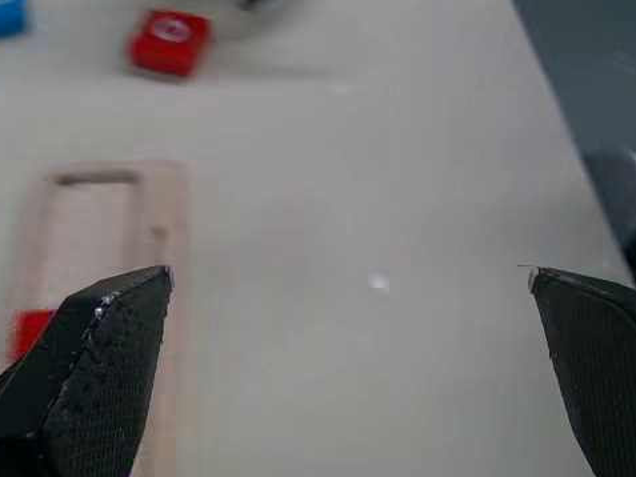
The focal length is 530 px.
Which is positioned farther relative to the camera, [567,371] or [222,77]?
[222,77]

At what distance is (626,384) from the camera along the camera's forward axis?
73mm

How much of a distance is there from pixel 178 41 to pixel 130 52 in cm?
2.5

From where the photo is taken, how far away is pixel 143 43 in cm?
24.0

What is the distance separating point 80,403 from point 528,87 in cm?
25.1

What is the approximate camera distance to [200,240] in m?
0.194

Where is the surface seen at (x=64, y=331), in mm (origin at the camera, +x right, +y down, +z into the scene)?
(-34, 12, 68)

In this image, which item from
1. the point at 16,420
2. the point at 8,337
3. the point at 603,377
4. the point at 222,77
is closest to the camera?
the point at 16,420

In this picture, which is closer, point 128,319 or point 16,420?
point 16,420

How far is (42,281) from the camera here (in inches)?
7.10

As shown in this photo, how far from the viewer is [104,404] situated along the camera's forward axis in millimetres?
69

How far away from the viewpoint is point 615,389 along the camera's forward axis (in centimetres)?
7.6

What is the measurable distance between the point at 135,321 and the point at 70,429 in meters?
0.024

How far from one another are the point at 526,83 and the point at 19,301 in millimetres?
239

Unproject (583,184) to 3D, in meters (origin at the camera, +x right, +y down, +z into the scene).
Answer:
(0.113, -0.023, 0.226)

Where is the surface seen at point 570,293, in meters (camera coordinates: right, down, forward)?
(0.043, 0.010, 0.091)

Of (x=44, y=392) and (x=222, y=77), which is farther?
(x=222, y=77)

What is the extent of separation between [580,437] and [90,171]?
19.1cm

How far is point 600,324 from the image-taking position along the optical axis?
81 mm

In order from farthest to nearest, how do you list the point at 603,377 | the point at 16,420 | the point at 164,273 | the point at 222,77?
the point at 222,77, the point at 164,273, the point at 603,377, the point at 16,420

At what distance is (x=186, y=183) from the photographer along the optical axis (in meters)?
0.207

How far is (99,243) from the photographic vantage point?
19.0 cm

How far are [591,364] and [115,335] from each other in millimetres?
72
